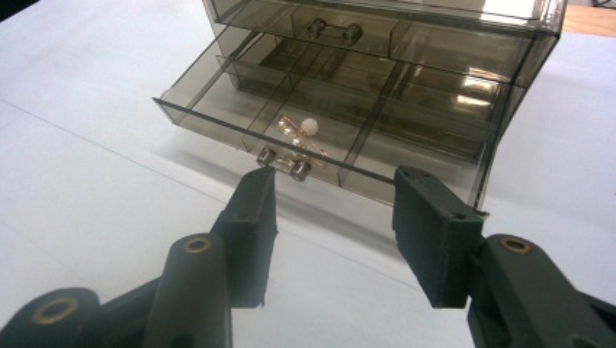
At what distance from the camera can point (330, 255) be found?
0.675ft

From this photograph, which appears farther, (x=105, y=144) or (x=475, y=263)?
(x=105, y=144)

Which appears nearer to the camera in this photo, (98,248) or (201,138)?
(98,248)

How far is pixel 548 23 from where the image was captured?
15.4 cm

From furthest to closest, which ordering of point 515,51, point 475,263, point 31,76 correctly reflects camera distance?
point 31,76, point 515,51, point 475,263

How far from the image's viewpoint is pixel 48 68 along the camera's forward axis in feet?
1.256

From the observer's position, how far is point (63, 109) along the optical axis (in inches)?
13.09

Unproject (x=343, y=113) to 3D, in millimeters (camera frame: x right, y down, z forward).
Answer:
(30, -50, 262)

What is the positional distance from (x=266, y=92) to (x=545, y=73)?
25.0 cm

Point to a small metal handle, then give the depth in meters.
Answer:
(284, 164), 0.199 meters

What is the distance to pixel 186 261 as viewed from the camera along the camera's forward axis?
0.064 metres

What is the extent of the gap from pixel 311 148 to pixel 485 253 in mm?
198

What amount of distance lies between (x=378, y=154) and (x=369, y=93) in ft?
0.156

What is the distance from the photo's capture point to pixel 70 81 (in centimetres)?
36.1

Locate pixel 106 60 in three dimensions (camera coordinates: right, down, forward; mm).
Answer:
(-243, -138, 380)

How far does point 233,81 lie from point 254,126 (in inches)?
2.36

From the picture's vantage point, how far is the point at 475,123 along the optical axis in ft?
0.680

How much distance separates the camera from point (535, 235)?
19.7cm
